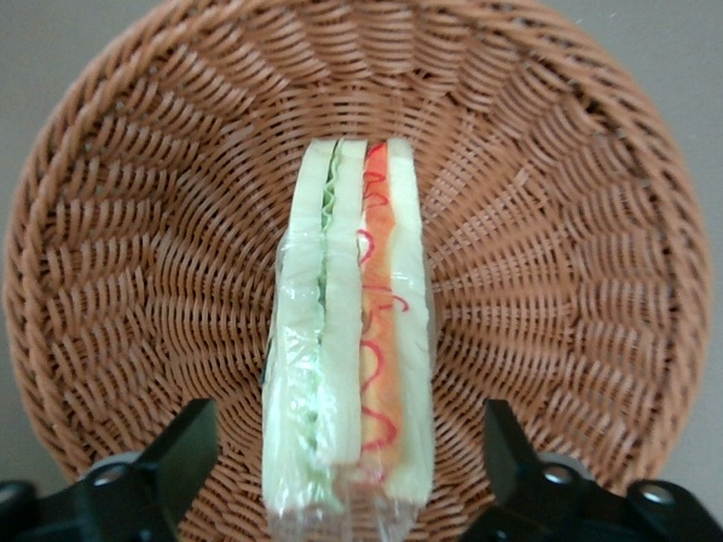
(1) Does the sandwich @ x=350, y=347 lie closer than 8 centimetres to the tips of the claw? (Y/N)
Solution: Y.
